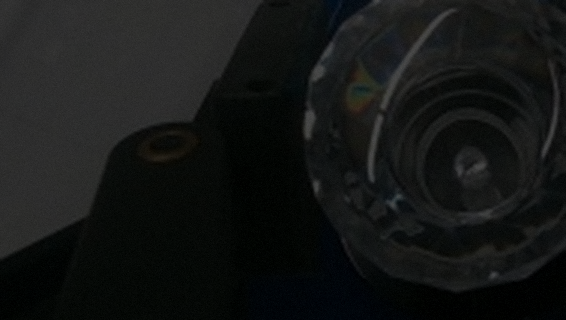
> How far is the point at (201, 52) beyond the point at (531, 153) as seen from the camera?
Something like 0.082m.
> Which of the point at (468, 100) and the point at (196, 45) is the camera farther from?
The point at (196, 45) is further away.
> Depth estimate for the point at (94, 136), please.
0.167m from the camera.
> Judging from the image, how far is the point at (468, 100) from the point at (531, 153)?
0.011m
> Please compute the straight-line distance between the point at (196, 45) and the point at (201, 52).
My estimate is 0.002m.
